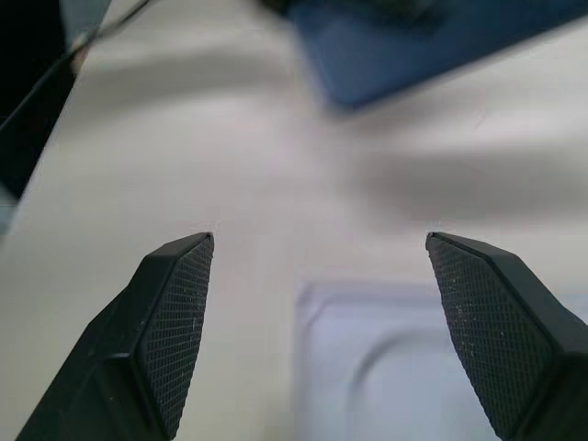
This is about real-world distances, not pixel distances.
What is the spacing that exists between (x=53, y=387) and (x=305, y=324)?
0.127 m

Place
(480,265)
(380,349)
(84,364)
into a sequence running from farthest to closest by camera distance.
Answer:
(380,349)
(480,265)
(84,364)

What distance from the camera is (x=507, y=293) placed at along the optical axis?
68 millimetres

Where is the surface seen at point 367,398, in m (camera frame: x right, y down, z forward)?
(0.033, 0.076, 0.153)

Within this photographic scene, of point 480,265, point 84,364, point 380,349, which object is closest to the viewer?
point 84,364

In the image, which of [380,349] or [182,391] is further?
[380,349]

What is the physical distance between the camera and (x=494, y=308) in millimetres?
71

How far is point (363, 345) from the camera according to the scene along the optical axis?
16.7 cm

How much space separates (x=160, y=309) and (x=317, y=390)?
4.37 inches

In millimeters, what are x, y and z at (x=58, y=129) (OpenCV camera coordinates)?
(-177, -70, 276)

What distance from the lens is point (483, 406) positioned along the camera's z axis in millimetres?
75

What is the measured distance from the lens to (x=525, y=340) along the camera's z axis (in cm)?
6.2

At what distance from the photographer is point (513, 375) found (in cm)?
6.5

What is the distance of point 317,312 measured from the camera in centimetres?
17.6

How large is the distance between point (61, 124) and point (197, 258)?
0.857 ft

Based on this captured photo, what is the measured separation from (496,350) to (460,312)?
16 mm

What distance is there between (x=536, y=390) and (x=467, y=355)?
0.021 m

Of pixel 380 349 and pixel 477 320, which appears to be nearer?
pixel 477 320

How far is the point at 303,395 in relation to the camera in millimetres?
151

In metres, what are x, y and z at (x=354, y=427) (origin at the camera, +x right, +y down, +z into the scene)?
(0.026, 0.084, 0.145)

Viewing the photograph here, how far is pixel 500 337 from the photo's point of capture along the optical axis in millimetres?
69

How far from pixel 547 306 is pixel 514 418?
0.069 ft

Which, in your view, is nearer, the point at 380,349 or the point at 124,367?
the point at 124,367
